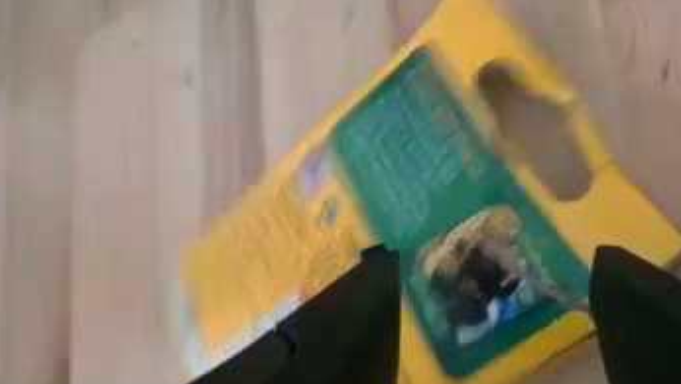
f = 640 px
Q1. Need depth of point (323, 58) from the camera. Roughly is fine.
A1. around 16 cm

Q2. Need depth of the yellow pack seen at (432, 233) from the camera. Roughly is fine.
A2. around 13 cm

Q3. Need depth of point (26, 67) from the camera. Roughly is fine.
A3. around 25 cm

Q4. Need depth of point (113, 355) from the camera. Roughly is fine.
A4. around 20 cm

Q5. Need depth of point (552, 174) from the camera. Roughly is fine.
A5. around 11 cm

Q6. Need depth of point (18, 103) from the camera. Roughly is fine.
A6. around 25 cm

